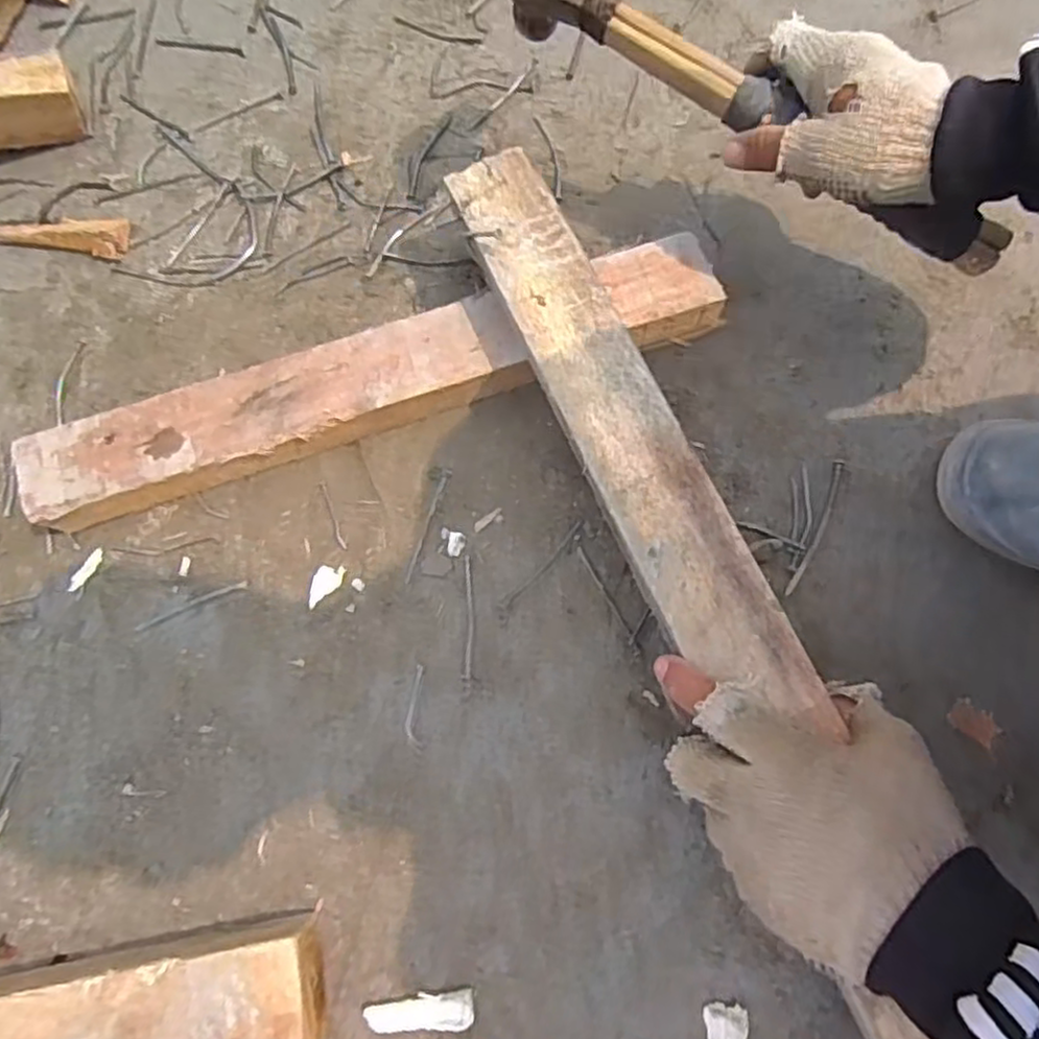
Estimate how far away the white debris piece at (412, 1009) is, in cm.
41.9
